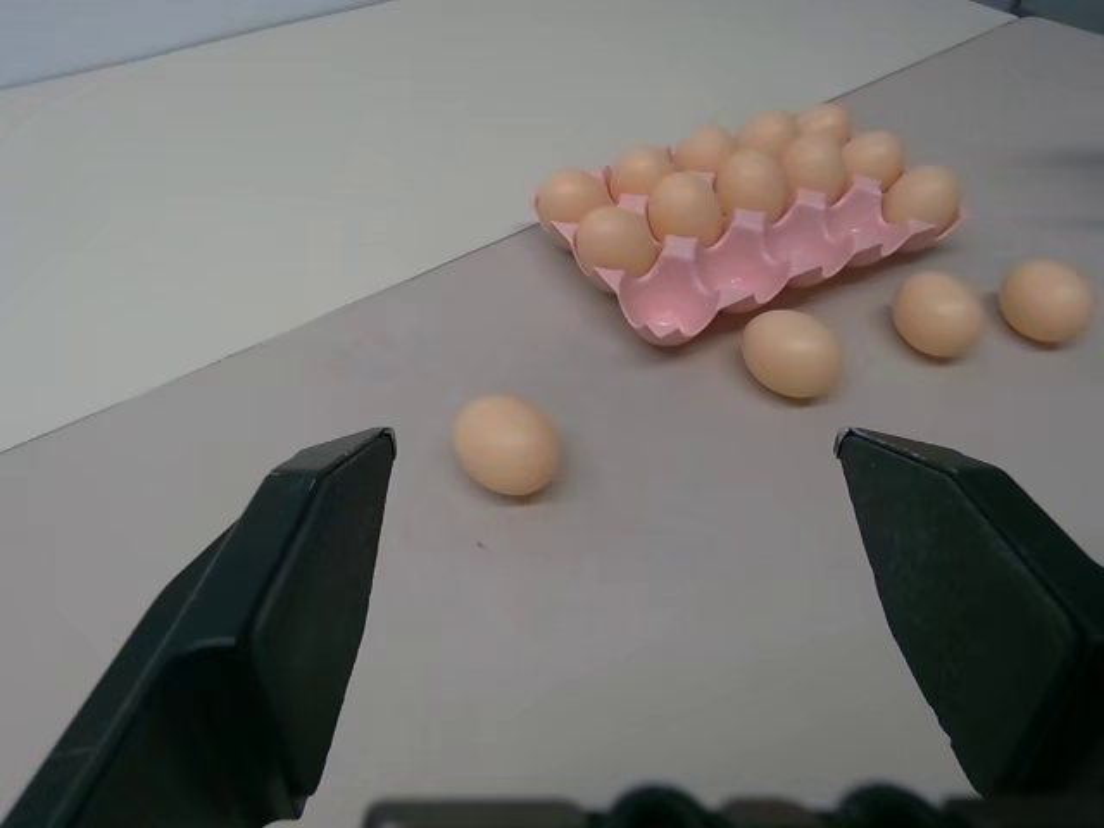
1. Jaw opening for the lone egg located at [508, 445] in inches?
About 1.7 in.
